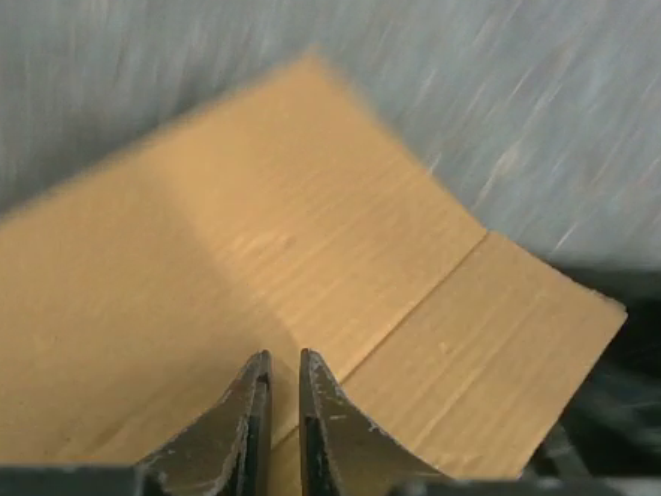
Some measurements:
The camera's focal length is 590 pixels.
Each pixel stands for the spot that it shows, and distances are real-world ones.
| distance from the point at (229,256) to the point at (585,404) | 11.9 cm |
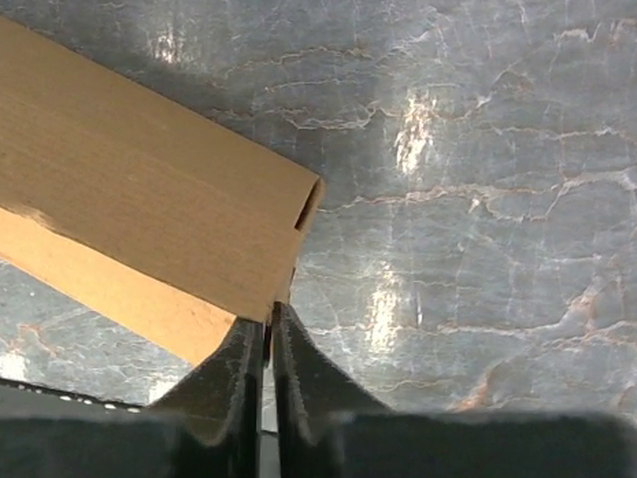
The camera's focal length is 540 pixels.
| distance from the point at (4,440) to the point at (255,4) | 23.2 cm |
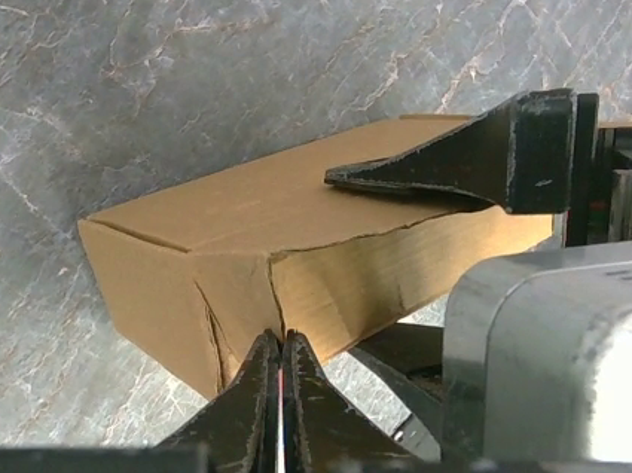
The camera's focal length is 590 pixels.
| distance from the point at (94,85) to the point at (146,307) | 9.9 cm |
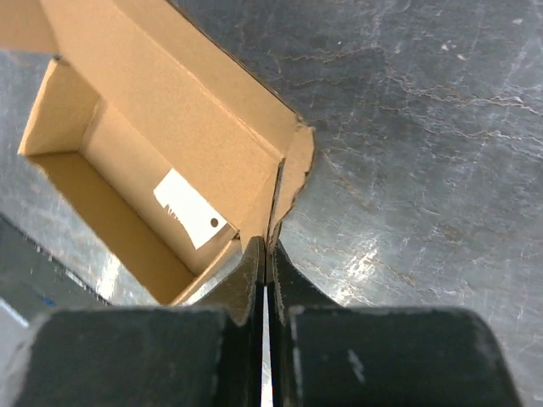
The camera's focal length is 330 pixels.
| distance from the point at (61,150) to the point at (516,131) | 34.6 cm |
